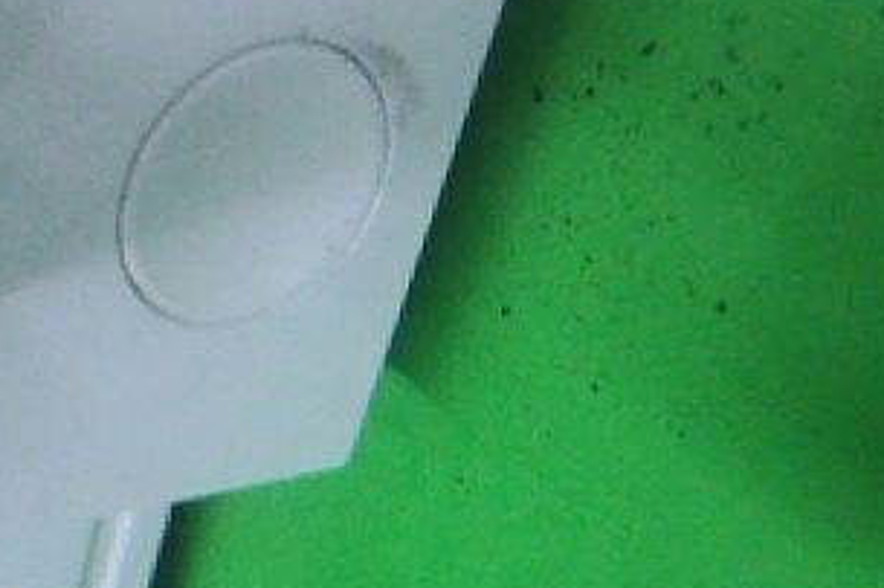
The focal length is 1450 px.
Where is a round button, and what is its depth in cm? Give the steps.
Pixel: (262, 163)
Endpoints: (124, 264), (381, 96)
Size in pixels = √((381 − 124)² + (264 − 96)²) = 307 px
True size ≈ 3.4 cm
Distance from the camera = focal length × true size ÷ size in pixels = 1450 × 3.4 ÷ 307 = 16.1 cm
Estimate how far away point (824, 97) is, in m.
0.15
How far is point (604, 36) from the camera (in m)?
0.17
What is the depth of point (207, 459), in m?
0.18
